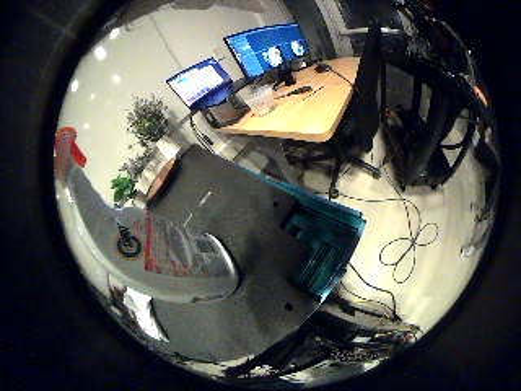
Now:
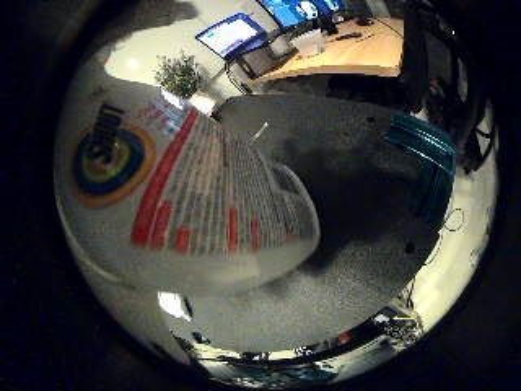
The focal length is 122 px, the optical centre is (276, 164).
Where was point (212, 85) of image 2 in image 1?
[179, 129]
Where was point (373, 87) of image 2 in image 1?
hidden
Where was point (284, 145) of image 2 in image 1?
[217, 217]
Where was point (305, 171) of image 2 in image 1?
[226, 243]
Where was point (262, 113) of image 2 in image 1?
[210, 178]
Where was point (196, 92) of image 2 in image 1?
[162, 136]
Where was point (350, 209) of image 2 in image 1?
[250, 275]
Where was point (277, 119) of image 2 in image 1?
[217, 189]
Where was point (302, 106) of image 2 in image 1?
[235, 180]
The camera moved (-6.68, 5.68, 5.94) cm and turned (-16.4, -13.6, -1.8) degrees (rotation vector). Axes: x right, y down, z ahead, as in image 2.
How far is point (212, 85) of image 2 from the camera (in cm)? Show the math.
Same point in image 1: (179, 129)
Lens distortion: too large to triangulate
Depth by eye ~ 61.5 cm
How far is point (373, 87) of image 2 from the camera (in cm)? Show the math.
Same point in image 1: hidden, so can't triangulate
Depth by eye ~ 50.1 cm
